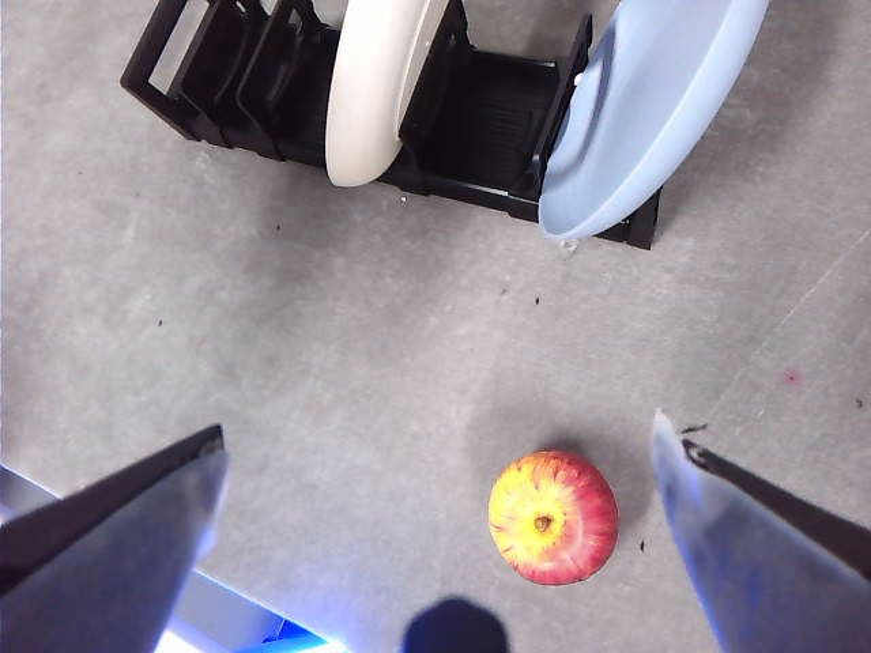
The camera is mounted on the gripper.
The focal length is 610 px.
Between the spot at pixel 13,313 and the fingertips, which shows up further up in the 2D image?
the spot at pixel 13,313
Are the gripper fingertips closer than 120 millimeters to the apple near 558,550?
yes
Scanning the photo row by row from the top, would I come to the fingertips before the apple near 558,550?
yes
